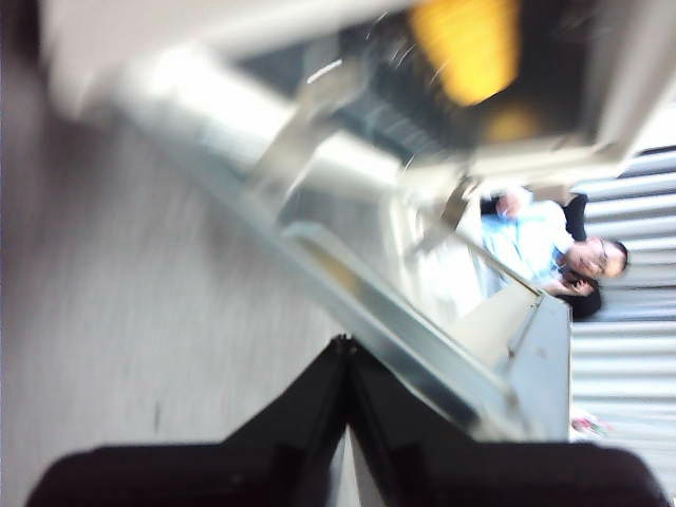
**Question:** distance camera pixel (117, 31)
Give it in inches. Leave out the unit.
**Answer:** 5.4

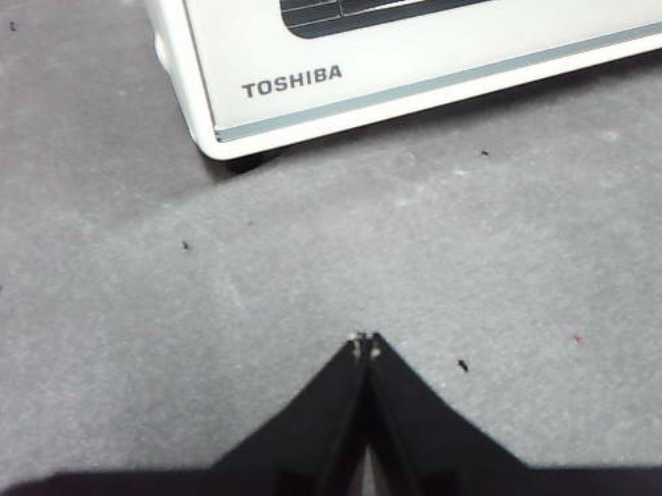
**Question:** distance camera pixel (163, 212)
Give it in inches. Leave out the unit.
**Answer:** 10.7

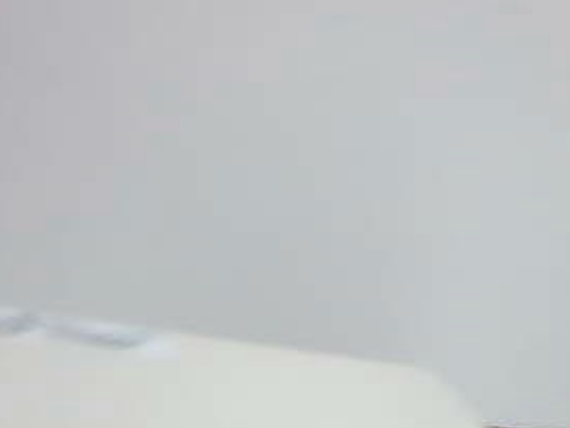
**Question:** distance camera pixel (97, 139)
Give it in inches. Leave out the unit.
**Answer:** 30.2

